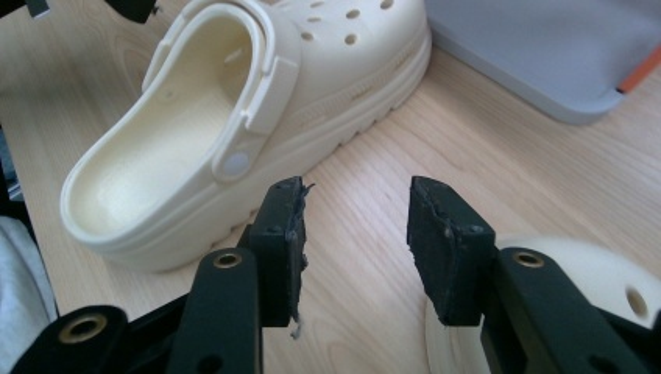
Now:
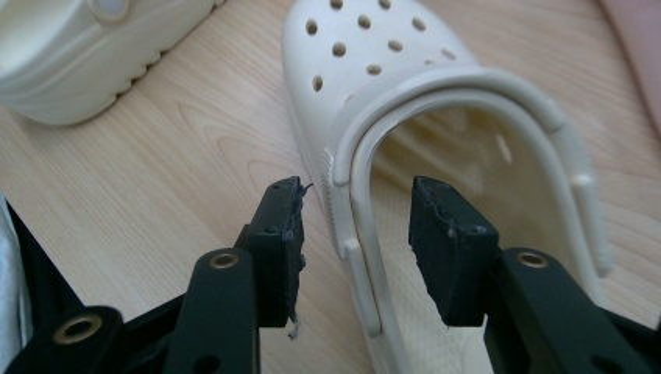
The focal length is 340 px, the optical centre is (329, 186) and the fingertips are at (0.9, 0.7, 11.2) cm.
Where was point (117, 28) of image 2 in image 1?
[233, 185]
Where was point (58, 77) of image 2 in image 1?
[165, 235]
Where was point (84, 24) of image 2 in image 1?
[201, 186]
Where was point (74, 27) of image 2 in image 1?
[189, 190]
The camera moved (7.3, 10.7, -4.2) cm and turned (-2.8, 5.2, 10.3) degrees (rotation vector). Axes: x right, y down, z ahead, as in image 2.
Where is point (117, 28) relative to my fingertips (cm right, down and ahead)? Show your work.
In image 1: (233, 185)
Lens distortion: small
With the camera's turn undone = (233, 185) rotated by (2.8, -5.2, -10.3) degrees = (199, 189)
Disparity in y = 189 - 28 = 161 px
Pixels from centre = 189 - 186 = 3 px
Depth = (focal length · move down - pixels from centre · move ahead) / disparity = (340 · 10.7 - 3 · (-4.2)) / 161 = (3638 - (-12.6)) / 161 = 3650.6 / 161 = 22.7 cm
Right of the camera ≈ -14.3 cm
Down from the camera ≈ -10.7 cm
From the fingertips = (right, down, depth) - fingertips = (-14.3, -10.7, 22.7) - (0.9, 0.7, 11.2) = (-15.2, -11.4, 11.5) cm
Between the fingers? no
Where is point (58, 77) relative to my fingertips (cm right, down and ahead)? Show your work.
In image 1: (165, 235)
Lens distortion: small
With the camera's turn undone = (165, 235) rotated by (2.8, -5.2, -10.3) degrees = (137, 253)
Disparity in y = 253 - 77 = 176 px
Pixels from centre = 253 - 186 = 67 px
Depth = (focal length · move down - pixels from centre · move ahead) / disparity = (340 · 10.7 - 67 · (-4.2)) / 176 = (3638 - (-281.4)) / 176 = 3919.4 / 176 = 22.3 cm
Right of the camera ≈ -18.0 cm
Down from the camera ≈ -7.3 cm
From the fingertips = (right, down, depth) - fingertips = (-18.0, -7.3, 22.3) - (0.9, 0.7, 11.2) = (-18.9, -8.0, 11.1) cm
Between the fingers? no
